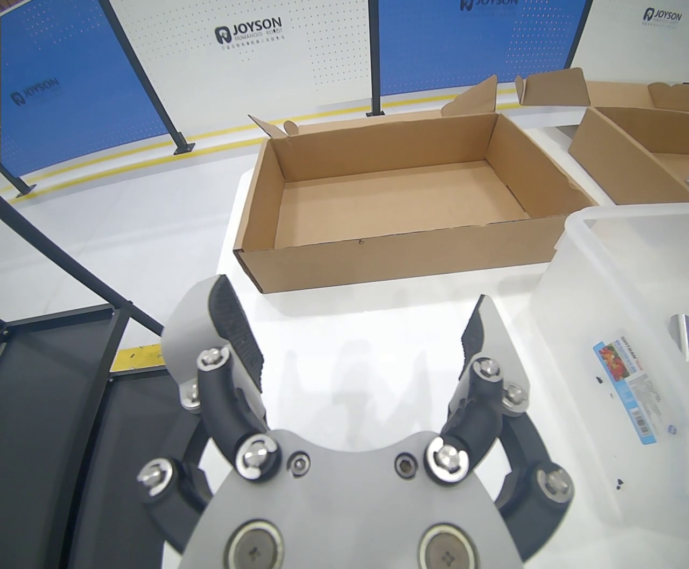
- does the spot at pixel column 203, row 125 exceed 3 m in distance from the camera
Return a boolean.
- False
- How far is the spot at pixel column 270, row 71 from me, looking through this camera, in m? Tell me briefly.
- Approximately 1.49 m.
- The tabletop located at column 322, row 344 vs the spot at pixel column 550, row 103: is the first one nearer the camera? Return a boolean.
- True
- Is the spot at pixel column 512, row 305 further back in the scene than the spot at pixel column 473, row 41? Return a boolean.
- False
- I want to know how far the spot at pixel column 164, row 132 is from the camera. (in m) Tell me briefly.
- Maybe 1.57 m.
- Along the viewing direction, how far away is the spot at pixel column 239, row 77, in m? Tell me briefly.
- About 1.48 m.
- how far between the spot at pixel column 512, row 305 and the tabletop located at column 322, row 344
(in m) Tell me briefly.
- Around 0.18 m, point to point.
